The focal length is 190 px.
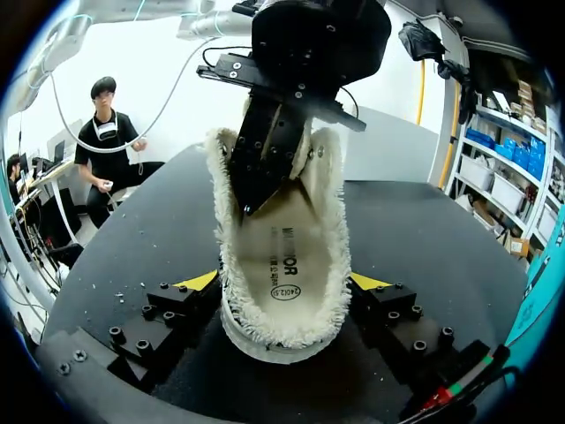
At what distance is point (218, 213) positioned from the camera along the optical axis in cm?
10.2

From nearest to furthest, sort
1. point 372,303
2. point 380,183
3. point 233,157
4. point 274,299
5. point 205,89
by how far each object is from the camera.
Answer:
point 372,303 < point 274,299 < point 233,157 < point 380,183 < point 205,89

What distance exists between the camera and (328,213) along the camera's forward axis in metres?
0.11

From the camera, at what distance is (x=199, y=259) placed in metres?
0.15

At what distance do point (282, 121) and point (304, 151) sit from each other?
0.093 feet

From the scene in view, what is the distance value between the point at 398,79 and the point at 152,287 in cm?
208.0

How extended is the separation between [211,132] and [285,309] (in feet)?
0.40

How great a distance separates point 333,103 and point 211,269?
157mm

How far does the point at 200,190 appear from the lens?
0.26m

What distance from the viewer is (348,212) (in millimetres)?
230

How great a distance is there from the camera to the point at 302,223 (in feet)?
0.47

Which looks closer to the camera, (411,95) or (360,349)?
(360,349)

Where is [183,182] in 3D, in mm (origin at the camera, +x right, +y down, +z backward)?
(-169, -46, -285)

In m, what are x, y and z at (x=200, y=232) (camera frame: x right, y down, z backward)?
(-0.083, 0.024, -0.176)

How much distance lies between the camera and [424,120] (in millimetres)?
1029

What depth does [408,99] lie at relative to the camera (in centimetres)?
129.9

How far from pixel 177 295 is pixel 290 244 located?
8.5cm

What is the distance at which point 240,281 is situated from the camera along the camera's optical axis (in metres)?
0.08

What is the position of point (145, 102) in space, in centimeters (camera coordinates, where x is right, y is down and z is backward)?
(-118.5, -91.8, -109.0)

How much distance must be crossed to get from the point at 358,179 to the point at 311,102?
25.9 cm

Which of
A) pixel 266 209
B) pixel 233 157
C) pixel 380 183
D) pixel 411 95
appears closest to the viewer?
pixel 233 157

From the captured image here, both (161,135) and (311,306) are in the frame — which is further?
(161,135)

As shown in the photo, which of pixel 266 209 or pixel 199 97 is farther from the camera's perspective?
pixel 199 97
